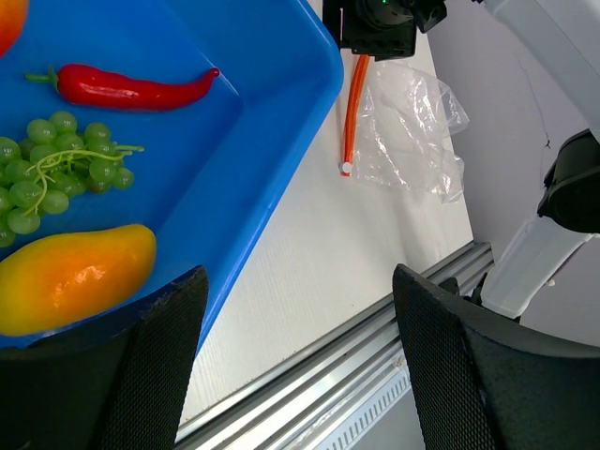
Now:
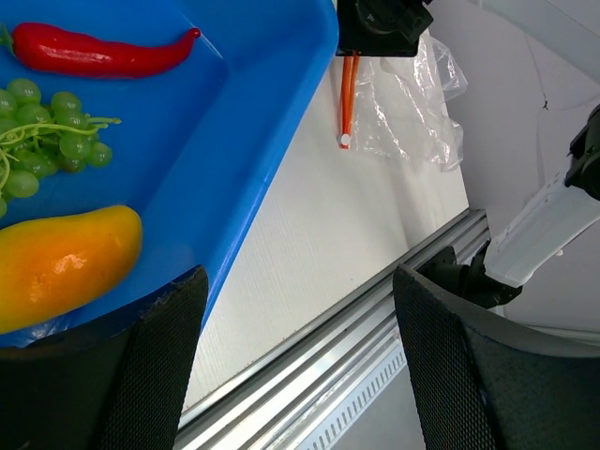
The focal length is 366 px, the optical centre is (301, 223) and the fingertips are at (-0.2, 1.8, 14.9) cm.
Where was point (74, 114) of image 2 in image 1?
[103, 142]
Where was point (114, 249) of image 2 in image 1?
[130, 263]
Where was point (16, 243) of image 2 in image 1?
[45, 254]
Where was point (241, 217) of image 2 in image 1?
[245, 238]
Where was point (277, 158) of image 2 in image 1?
[281, 186]
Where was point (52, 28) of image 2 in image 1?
[91, 69]
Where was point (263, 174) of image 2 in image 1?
[268, 201]
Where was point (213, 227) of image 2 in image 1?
[220, 246]
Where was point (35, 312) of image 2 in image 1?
[57, 316]
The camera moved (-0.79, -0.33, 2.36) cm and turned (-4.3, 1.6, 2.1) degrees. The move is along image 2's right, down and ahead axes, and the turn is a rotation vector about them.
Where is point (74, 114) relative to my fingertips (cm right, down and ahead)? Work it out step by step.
In image 1: (103, 142)
Lens distortion: small
With the camera's turn undone = (103, 142) rotated by (4.3, -1.6, -2.1) degrees = (82, 119)
Parallax in x = 82 - 74 = 8 px, too small to triangulate
Estimated depth: about 25.1 cm
Right of the camera = (x - centre x) * depth / focal length = (74 - 301) * 25.1 / 366 = -15.6 cm
Down from the camera = (y - centre y) * depth / focal length = (114 - 223) * 25.1 / 366 = -7.5 cm
Offset = (right, down, depth) - fingertips = (-15.6, -7.5, 25.1) - (-0.2, 1.8, 14.9) = (-15.4, -9.3, 10.2) cm
Is that point where the fingertips would close? no
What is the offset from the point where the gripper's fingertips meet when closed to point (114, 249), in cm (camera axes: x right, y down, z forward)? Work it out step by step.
In image 1: (130, 263)
Lens distortion: small
With the camera's turn undone = (130, 263) rotated by (4.3, -1.6, -2.1) degrees = (120, 242)
Parallax in y = 242 - 249 = -7 px, too small to triangulate
Estimated depth: about 25.0 cm
Right of the camera = (x - centre x) * depth / focal length = (114 - 301) * 25.0 / 366 = -12.8 cm
Down from the camera = (y - centre y) * depth / focal length = (249 - 223) * 25.0 / 366 = 1.8 cm
Offset = (right, down, depth) - fingertips = (-12.8, 1.8, 25.0) - (-0.2, 1.8, 14.9) = (-12.6, 0.0, 10.1) cm
Is that point where the fingertips would close? no
